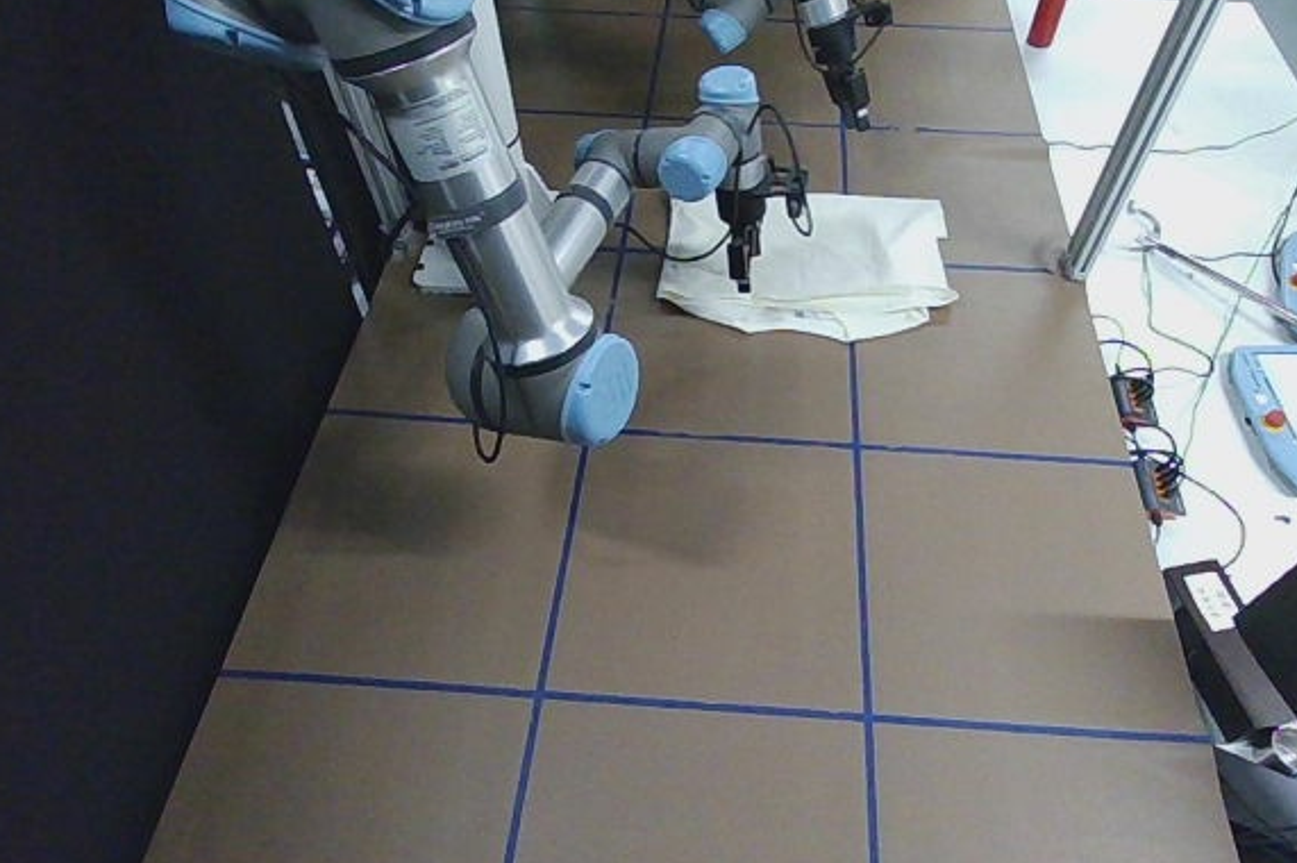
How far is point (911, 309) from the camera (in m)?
1.380
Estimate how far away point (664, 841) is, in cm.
92.6
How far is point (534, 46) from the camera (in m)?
1.854
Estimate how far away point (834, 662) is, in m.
1.042
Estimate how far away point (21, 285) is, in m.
0.744
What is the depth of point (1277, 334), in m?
1.502
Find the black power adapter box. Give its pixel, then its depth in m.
(1239, 696), 1.067 m
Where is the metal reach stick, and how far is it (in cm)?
(1266, 298), 153.1 cm
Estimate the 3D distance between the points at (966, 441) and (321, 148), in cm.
107.3
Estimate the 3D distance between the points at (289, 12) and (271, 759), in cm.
79.2
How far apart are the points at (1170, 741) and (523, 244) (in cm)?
91.1
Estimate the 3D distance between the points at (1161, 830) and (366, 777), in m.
0.896
